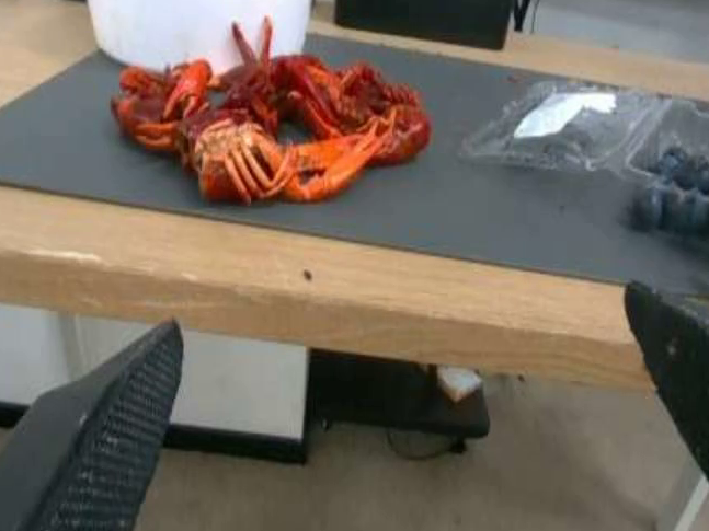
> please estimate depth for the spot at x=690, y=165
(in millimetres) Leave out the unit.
336
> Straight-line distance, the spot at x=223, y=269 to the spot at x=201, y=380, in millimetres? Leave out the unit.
923
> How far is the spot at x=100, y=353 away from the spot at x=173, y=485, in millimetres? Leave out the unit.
256
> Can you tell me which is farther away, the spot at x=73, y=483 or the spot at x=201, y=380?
spot at x=201, y=380
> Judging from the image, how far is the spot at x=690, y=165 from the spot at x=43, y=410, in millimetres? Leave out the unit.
369
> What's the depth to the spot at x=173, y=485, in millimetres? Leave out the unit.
1112
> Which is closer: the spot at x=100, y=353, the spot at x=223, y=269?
spot at x=223, y=269
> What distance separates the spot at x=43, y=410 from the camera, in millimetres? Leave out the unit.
87
